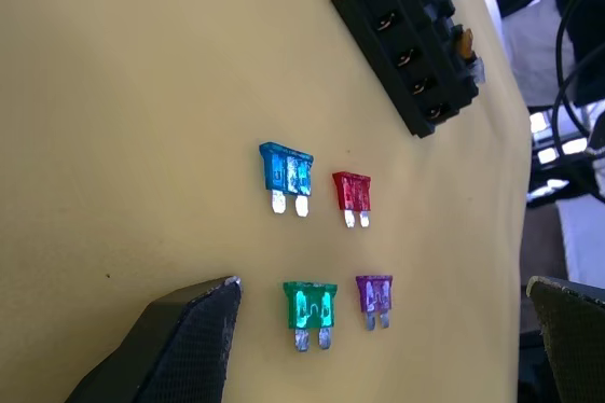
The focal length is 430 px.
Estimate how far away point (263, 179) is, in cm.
12.0
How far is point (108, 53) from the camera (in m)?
0.088
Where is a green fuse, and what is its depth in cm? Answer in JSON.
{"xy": [310, 301], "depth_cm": 11.9}
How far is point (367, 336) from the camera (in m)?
0.142
